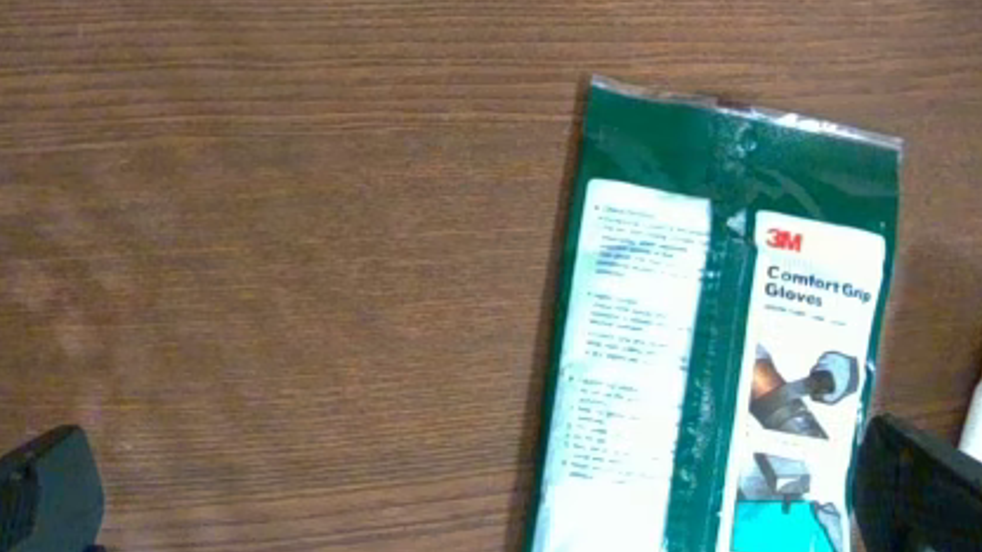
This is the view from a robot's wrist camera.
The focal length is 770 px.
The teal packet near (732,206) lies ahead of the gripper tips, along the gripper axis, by 21.3 cm.
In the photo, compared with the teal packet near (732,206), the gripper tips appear lower.
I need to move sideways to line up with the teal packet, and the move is 10.4 cm to the right.
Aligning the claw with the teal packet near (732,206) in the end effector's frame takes 10.4 cm to the right and 7.2 cm down.
